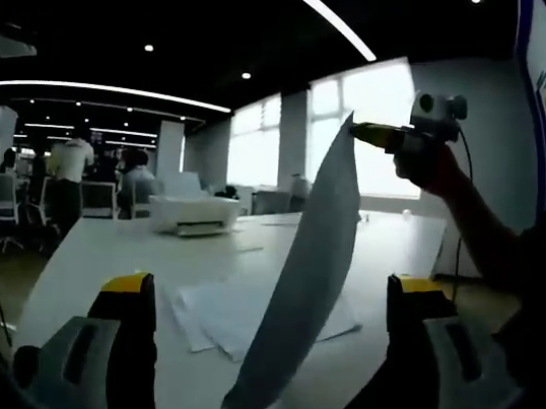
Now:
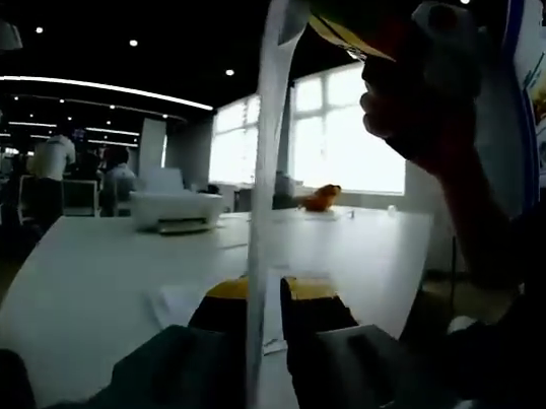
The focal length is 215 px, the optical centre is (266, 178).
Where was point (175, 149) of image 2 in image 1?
[192, 151]
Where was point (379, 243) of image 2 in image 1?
[392, 248]
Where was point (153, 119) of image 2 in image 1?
[171, 121]
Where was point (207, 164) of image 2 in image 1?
[225, 166]
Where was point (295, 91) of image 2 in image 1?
[311, 94]
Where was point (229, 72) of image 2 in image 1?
[246, 75]
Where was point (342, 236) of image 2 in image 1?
[356, 241]
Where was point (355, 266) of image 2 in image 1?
[367, 271]
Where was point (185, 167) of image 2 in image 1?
[202, 169]
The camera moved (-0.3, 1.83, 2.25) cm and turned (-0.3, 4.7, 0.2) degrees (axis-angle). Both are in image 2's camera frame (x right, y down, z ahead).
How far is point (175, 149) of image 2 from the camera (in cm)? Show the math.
Match in image 1: (192, 151)
Lens distortion: too large to triangulate
Depth by eye ~ 619.8 cm
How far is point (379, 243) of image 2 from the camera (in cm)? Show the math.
Match in image 1: (392, 248)
Lens distortion: too large to triangulate
Depth by eye ~ 75.2 cm
